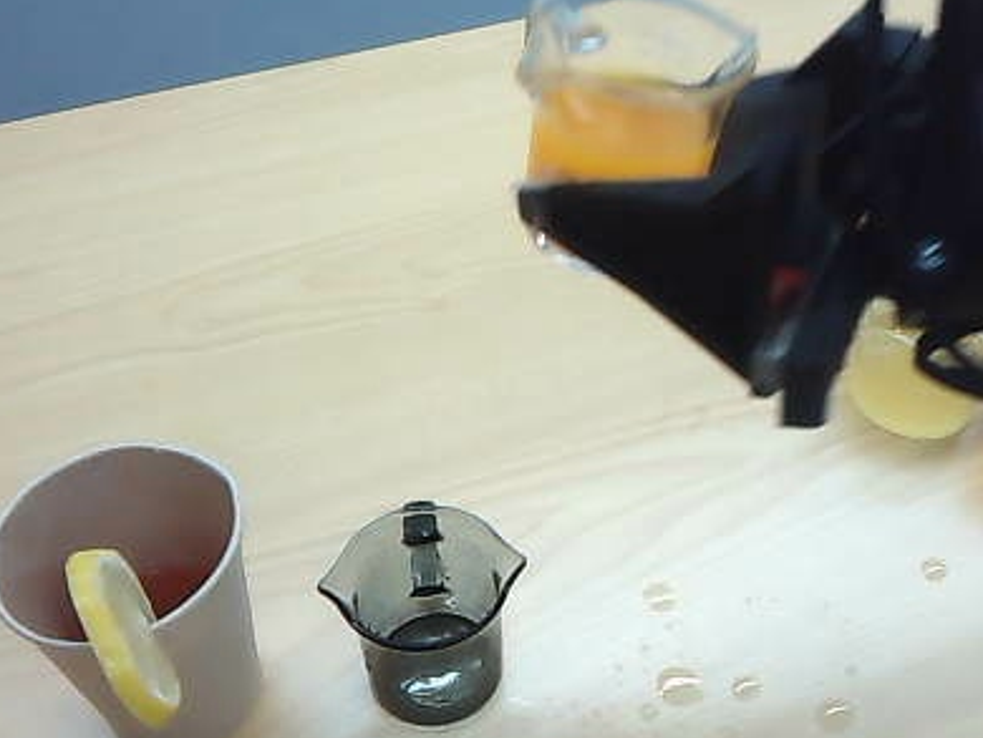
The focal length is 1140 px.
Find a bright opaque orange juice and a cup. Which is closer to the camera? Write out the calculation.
Bright opaque orange juice: at (596, 129), depth ≈ 29.4 cm
Cup: at (155, 505), depth ≈ 38.9 cm
Depths: 29.4 < 38.9
Closer: bright opaque orange juice
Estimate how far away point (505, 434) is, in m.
0.510
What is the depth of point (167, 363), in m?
0.530
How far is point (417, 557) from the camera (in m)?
0.422
